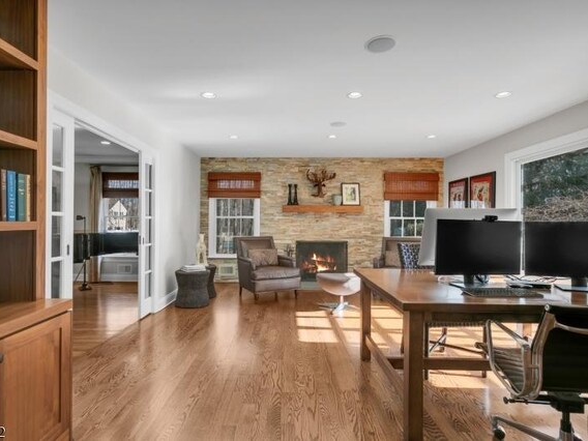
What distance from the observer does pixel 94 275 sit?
649 cm

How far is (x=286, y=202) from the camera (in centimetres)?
665

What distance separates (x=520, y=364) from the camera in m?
1.77

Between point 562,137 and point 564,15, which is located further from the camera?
point 562,137

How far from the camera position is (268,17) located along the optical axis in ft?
6.86

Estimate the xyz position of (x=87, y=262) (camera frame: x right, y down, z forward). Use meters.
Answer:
(-4.01, 0.81, 6.48)

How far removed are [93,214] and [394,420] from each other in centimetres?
652

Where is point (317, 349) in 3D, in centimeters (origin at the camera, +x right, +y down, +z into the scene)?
(22, 122, 326)

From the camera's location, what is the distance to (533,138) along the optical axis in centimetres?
436

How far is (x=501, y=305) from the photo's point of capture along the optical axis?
1794 mm

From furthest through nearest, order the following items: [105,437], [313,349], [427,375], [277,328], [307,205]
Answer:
[307,205] → [277,328] → [313,349] → [427,375] → [105,437]

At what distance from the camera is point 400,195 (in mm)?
6669

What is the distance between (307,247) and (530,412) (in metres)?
4.60

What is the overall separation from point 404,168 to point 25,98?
6.14 meters

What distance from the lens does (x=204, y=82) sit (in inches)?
120

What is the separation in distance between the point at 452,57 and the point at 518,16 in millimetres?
531

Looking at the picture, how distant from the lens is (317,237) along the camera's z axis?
667 cm

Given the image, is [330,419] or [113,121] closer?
[330,419]

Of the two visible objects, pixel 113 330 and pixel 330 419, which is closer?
pixel 330 419

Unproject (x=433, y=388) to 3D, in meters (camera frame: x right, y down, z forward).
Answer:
(1.02, 1.24, 2.56)

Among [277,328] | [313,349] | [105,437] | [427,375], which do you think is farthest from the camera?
[277,328]

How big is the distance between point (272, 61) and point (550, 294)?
245 cm

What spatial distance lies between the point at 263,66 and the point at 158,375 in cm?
257
